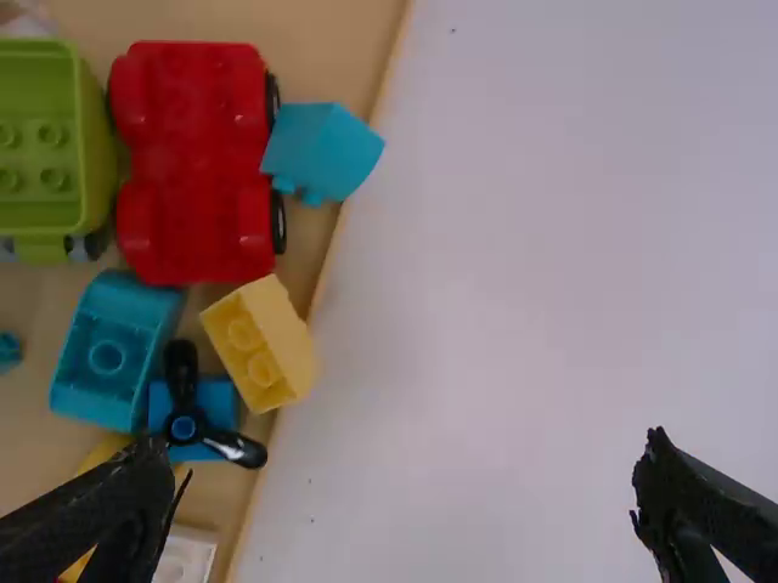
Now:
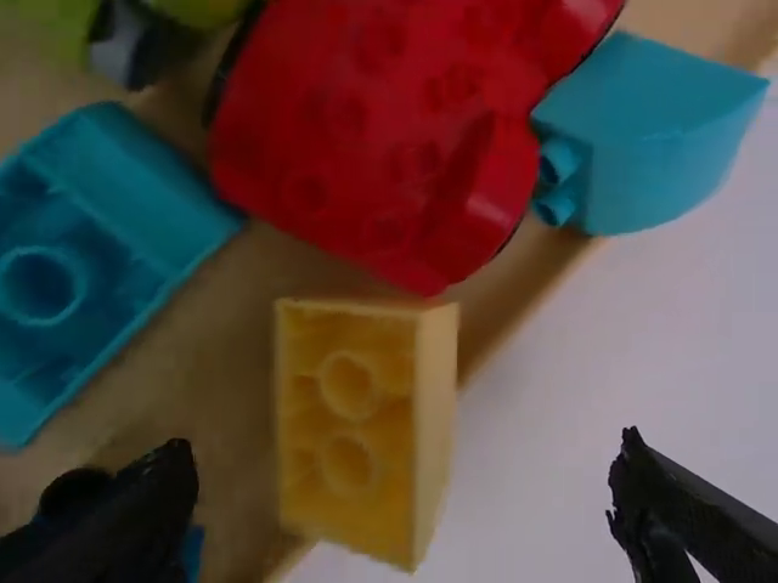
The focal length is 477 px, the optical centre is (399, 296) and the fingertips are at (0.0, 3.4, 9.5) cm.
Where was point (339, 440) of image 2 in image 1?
[253, 362]
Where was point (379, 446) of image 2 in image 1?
[265, 355]
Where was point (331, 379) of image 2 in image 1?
[235, 337]
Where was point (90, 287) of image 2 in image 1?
[127, 349]
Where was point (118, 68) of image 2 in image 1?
[82, 255]
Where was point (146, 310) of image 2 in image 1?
[150, 350]
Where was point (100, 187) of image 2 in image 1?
[107, 308]
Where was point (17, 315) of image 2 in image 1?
[103, 371]
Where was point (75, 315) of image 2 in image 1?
[127, 362]
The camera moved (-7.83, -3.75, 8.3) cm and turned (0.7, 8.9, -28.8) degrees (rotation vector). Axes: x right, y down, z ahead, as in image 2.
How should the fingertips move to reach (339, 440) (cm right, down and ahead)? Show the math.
Match in image 1: (253, 362)
Lens distortion: small
With the camera's turn undone = (253, 362) rotated by (-0.7, -8.9, 28.8) degrees = (153, 269)
Disparity in x = 153 − 339 = -186 px
Pixels from centre = 153 − 399 = -246 px
Depth = (focal length × move right − pixels from centre × move ahead) ÷ disparity = (477 × (-7.83) − (-246) × 8.3) ÷ (-186) = (-3734.91 − (-2041.8)) ÷ (-186) = -1693.11 ÷ (-186) = 9.1 cm
Right of the camera = (x − centre x) × depth ÷ focal length = (339 − 399) × 9.1 ÷ 477 = -1.1 cm
Down from the camera = (y − centre y) × depth ÷ focal length = (440 − 296) × 9.1 ÷ 477 = 2.7 cm
Offset = (right, down, depth) − fingertips = (-1.1, 2.7, 9.1) − (0.0, 3.4, 9.5) = (-1.1, -0.7, -0.4) cm
Between the fingers? yes
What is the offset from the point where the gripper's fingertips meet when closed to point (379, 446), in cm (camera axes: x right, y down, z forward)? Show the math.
Match in image 1: (265, 355)
Lens distortion: small
With the camera's turn undone = (265, 355) rotated by (-0.7, -8.9, 28.8) degrees = (169, 269)
Disparity in x = 169 − 379 = -210 px
Pixels from centre = 169 − 399 = -230 px
Depth = (focal length × move right − pixels from centre × move ahead) ÷ disparity = (477 × (-7.83) − (-230) × 8.3) ÷ (-210) = (-3734.91 − (-1909)) ÷ (-210) = -1825.91 ÷ (-210) = 8.7 cm
Right of the camera = (x − centre x) × depth ÷ focal length = (379 − 399) × 8.7 ÷ 477 = -0.4 cm
Down from the camera = (y − centre y) × depth ÷ focal length = (446 − 296) × 8.7 ÷ 477 = 2.7 cm
Offset = (right, down, depth) − fingertips = (-0.4, 2.7, 8.7) − (0.0, 3.4, 9.5) = (-0.4, -0.7, -0.8) cm
Between the fingers? yes
